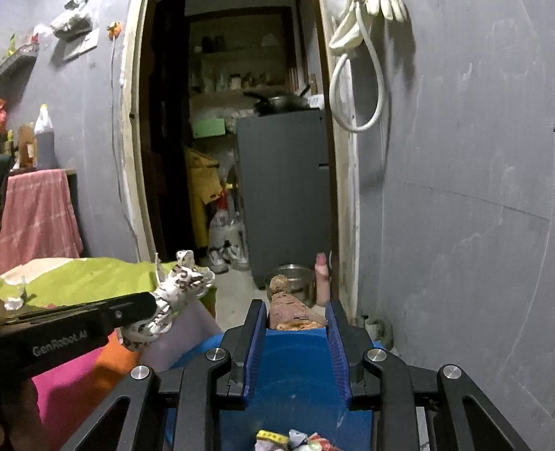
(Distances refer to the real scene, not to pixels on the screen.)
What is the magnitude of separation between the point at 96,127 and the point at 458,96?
103.2cm

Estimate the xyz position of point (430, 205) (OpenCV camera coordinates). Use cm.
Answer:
(37.8, -5.4, 55.0)

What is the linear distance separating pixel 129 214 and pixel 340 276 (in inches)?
31.27

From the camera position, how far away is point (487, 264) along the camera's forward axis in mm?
363

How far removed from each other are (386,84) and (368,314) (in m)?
0.850

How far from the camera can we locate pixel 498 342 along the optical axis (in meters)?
0.309

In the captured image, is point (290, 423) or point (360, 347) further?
point (290, 423)

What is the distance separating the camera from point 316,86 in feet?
4.896

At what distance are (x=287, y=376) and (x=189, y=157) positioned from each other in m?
1.524

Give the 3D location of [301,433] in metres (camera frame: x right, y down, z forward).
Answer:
(0.039, 0.387, 0.354)

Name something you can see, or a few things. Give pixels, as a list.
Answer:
- brown food scrap (290, 312)

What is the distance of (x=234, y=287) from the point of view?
133.7cm

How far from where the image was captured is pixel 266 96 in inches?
49.98

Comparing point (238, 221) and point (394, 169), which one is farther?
point (238, 221)

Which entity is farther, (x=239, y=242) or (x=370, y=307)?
(x=239, y=242)

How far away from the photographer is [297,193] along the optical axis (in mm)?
1167

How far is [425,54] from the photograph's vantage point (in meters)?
0.433

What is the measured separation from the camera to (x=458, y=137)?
1.354ft
